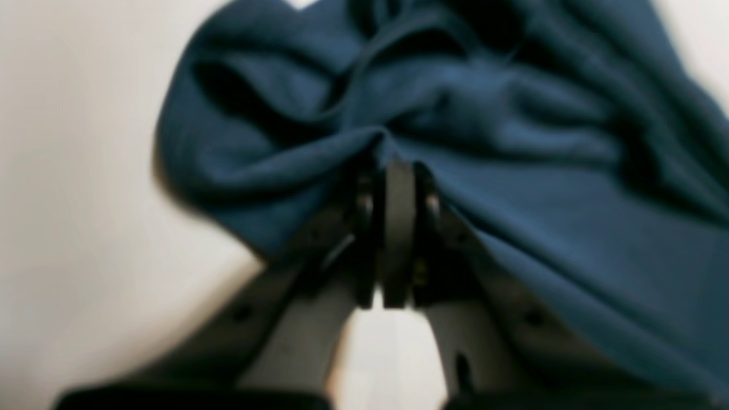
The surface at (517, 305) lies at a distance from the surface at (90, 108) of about 13.0 cm.
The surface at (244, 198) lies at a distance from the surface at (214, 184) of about 1.0 cm.
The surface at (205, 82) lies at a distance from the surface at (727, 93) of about 32.6 cm.
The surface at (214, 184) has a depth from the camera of 11.4 cm.
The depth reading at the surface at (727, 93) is 22.3 cm.
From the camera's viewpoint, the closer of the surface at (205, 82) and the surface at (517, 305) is the surface at (517, 305).
